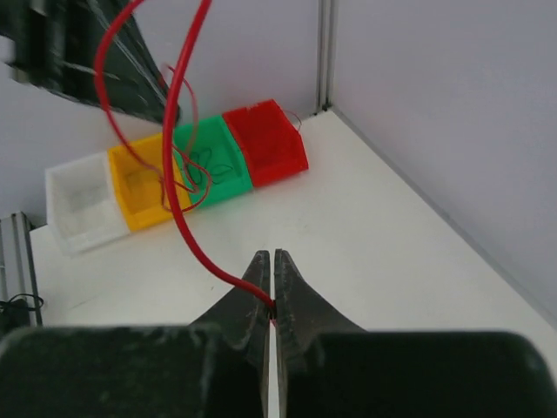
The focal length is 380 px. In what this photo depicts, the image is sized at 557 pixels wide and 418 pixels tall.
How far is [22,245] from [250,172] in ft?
1.502

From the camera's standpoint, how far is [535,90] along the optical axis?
1.560 ft

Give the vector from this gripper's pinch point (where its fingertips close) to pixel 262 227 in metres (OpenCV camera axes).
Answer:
(-0.028, 0.016, 0.554)

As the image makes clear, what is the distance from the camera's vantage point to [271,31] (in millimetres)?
760

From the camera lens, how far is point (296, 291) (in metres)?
0.099

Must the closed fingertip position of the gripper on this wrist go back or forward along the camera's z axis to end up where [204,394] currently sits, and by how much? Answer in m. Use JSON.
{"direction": "back", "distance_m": 0.118}

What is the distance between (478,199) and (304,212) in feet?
0.988

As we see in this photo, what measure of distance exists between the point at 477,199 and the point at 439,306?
0.190m

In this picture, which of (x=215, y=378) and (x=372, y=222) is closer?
(x=215, y=378)

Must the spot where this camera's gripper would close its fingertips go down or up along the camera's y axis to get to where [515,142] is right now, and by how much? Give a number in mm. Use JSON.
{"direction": "up", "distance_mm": 113}

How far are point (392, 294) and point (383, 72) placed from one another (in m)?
0.415

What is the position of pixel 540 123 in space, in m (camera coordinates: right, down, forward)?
(0.340, -0.111, 0.487)

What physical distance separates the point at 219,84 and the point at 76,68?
560 millimetres

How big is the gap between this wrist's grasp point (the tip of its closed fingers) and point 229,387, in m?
0.105

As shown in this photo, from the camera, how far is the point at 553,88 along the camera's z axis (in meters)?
0.455

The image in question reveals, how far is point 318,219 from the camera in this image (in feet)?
2.323

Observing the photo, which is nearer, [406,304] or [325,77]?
[406,304]

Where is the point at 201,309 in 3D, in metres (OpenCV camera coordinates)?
(-0.126, 0.164, 0.609)

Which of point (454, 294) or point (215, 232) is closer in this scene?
point (454, 294)

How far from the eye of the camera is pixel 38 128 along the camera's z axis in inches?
26.31

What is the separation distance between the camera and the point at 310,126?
2.860 ft

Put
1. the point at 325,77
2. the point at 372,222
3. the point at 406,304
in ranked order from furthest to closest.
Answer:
the point at 325,77, the point at 372,222, the point at 406,304

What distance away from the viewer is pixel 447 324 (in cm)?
57.6

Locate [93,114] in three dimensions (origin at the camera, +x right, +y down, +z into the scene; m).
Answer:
(-0.345, -0.176, 0.697)

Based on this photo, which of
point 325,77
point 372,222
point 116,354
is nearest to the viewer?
point 116,354

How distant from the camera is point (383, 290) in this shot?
0.615 m

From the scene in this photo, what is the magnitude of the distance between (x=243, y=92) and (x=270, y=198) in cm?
25.8
